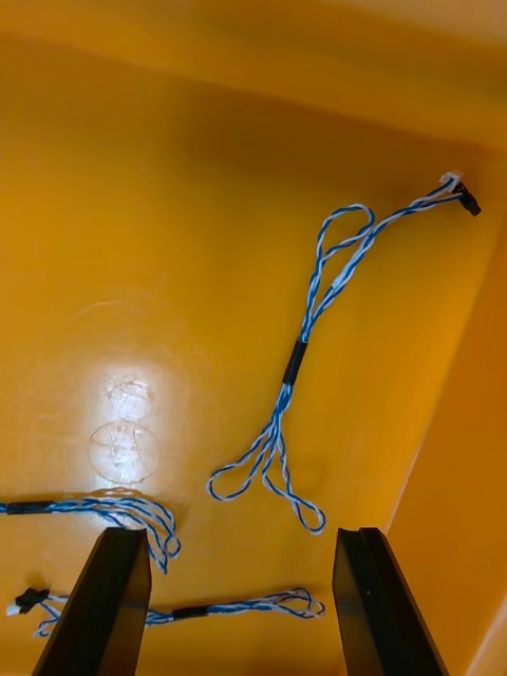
In the comparison between the point at (x=484, y=217) and the point at (x=316, y=39), the closer to the camera is the point at (x=316, y=39).
From the look of it, the point at (x=316, y=308) is 17.0 cm from the camera.
The distance separating the point at (x=316, y=39) and the point at (x=484, y=217) is roughly 9.1 cm.
